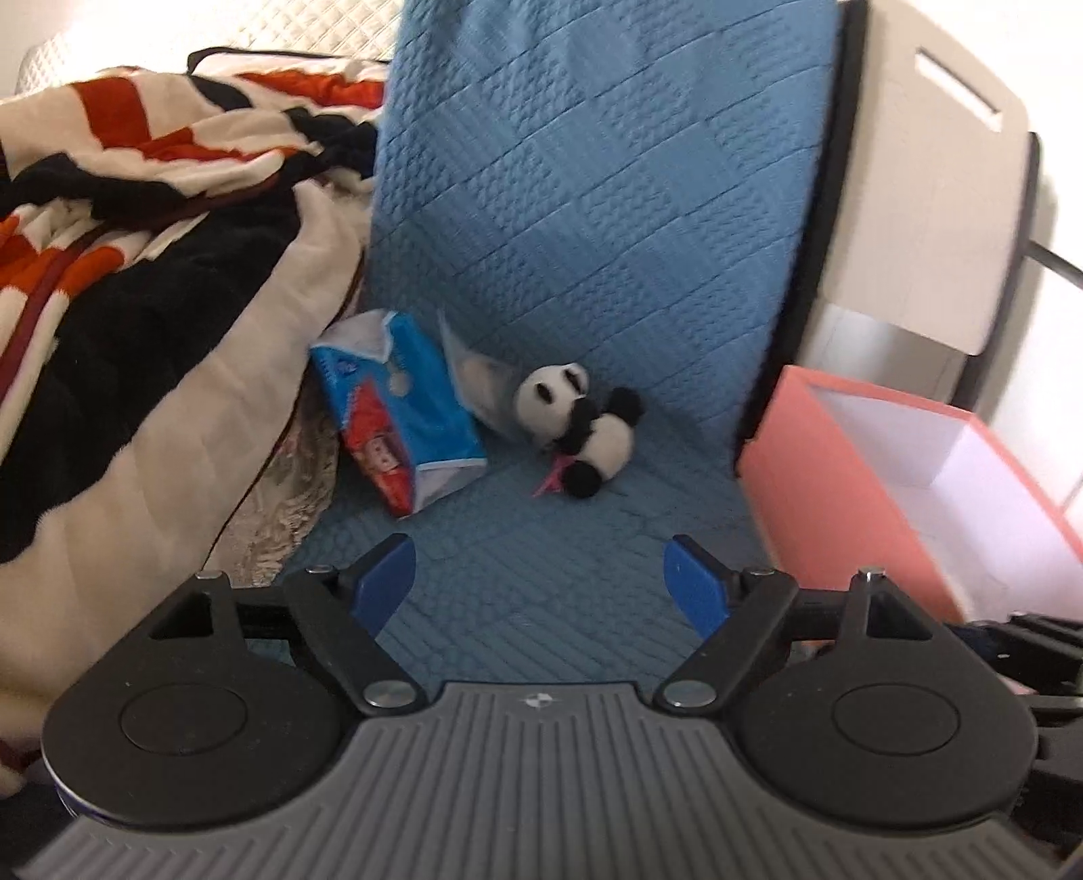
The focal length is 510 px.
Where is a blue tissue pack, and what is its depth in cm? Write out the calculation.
Pixel: (400, 413)
Edge pixels: (355, 315), (439, 498)
Span in pixels = √((439 − 355)² + (498 − 315)²) = 201 px
True span ≈ 14.5 cm
Distance from the camera = focal length × true span ÷ span in pixels = 510 × 14.5 ÷ 201 = 36.8 cm
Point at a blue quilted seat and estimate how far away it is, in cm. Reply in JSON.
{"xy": [556, 582], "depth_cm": 32.5}
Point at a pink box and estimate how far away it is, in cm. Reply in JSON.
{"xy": [833, 474], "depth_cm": 32.4}
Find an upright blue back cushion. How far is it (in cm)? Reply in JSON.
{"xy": [596, 169], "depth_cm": 35.3}
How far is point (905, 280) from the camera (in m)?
0.390
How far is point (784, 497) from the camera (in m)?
0.386
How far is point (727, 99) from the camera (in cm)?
31.8
